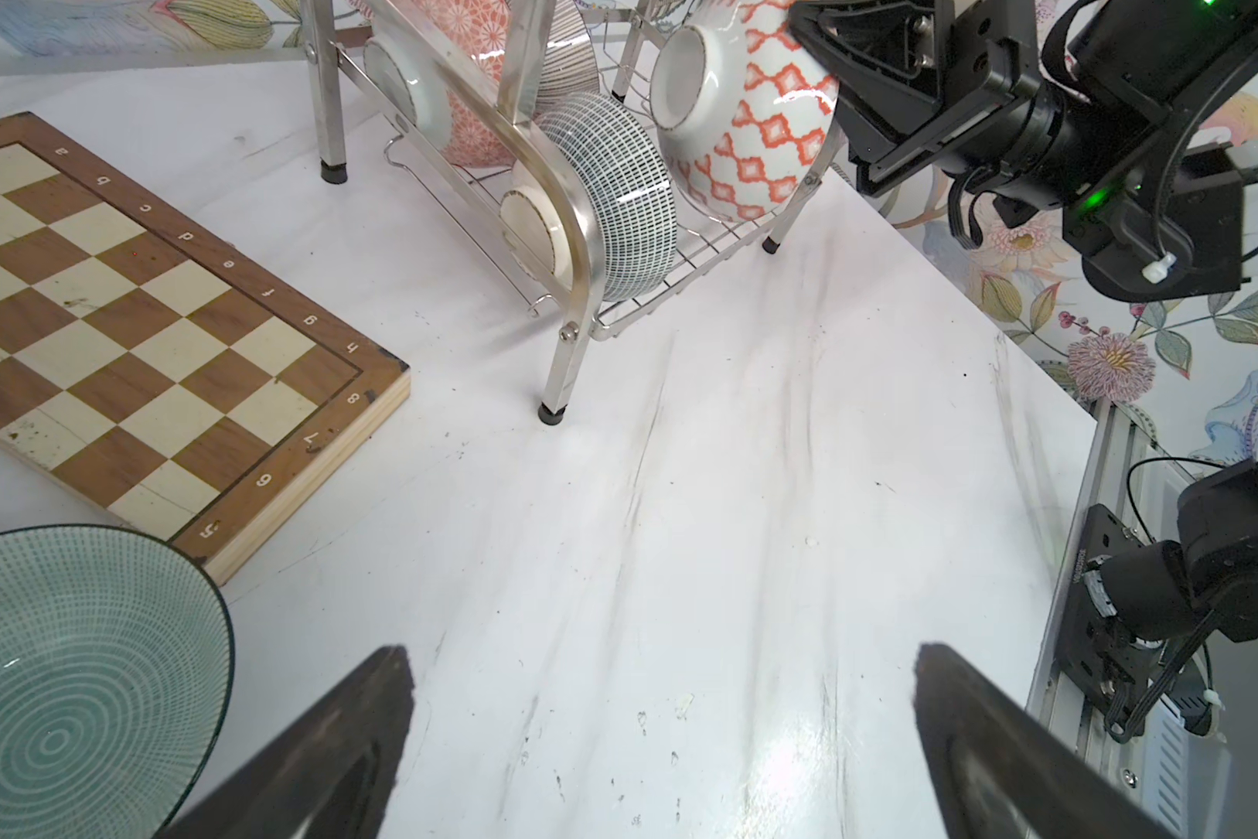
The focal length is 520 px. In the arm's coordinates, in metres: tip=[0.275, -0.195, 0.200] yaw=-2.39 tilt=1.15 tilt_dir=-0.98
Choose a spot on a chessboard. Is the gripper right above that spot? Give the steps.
Chessboard: pixel (127, 353)
Going straight down, the gripper lands at: (510, 759)
Gap right in the picture: about -0.199 m
Gap up in the picture: about 0.138 m
Picture right, in the arm's axes = (cos(yaw), sin(yaw)) = (cos(-2.39), sin(-2.39)) = (-0.731, -0.683)
Picture up, in the arm's axes = (-sin(yaw), cos(yaw)) = (0.683, -0.731)
Move = gap right * picture right + gap up * picture up = -0.199 * (-0.731, -0.683) + 0.138 * (0.683, -0.731) = (0.240, 0.035) m
Target = tip + move = (0.275, -0.195) + (0.240, 0.035) = (0.515, -0.160) m
Length of the move = sqrt(0.240^2 + 0.035^2) = 0.243 m
Lined up (within 0.02 m)? 0.243 >= 0.02, so no
